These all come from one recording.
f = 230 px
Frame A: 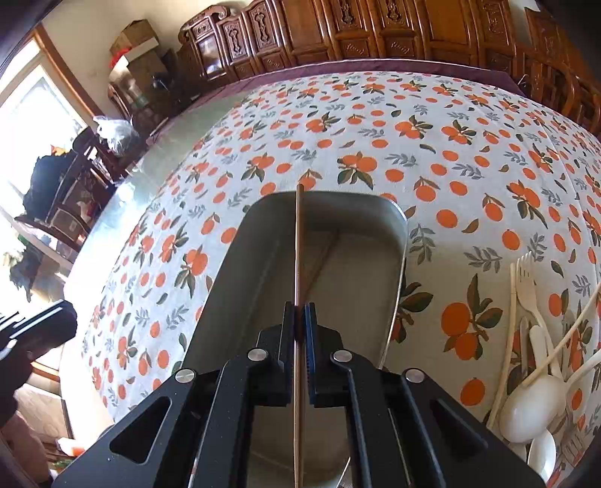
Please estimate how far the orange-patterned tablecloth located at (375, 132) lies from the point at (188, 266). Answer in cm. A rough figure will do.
30 centimeters.
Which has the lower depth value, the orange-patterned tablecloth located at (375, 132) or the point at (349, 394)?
The point at (349, 394).
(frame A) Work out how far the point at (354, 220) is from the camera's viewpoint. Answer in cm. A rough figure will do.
18 centimeters.
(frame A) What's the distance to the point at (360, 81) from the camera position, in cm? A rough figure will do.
38 centimeters.
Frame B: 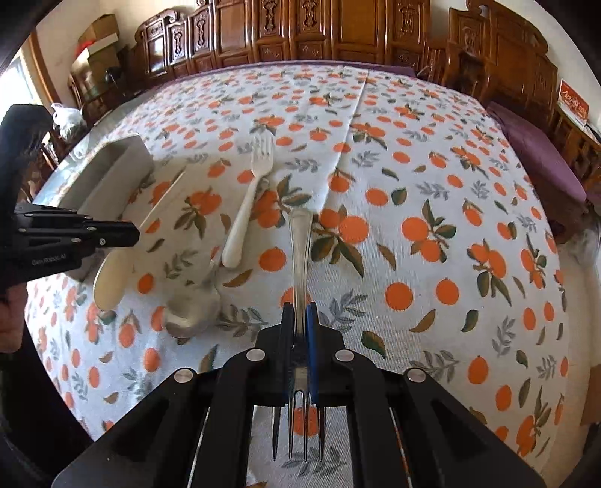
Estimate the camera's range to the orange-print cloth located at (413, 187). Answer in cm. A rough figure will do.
20 centimeters.
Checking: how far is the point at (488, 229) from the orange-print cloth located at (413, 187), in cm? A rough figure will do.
9 centimeters.
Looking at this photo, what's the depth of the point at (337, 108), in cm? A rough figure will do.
30 centimeters.
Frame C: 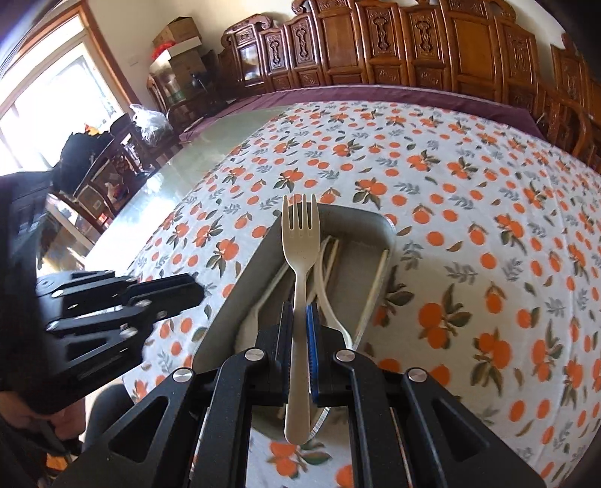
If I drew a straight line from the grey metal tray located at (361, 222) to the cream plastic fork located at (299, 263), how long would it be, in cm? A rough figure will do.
11 centimeters.
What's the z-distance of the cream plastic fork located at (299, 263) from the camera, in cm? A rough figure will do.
15 centimeters.
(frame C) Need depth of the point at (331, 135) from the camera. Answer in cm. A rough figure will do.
43 centimeters.
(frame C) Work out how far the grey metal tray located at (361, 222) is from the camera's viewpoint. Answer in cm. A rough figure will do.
23 centimeters.
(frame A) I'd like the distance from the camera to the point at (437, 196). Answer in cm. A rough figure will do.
20 centimeters.
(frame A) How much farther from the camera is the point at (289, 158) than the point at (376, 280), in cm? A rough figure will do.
12 centimeters.
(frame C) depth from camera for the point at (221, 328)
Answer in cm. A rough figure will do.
20 centimeters.
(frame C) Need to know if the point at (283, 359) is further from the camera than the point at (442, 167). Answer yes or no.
No.
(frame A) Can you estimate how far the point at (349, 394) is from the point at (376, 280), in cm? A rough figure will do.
12 centimeters.
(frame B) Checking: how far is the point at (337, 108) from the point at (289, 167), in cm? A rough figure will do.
17 centimeters.
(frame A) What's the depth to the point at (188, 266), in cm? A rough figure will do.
26 centimeters.
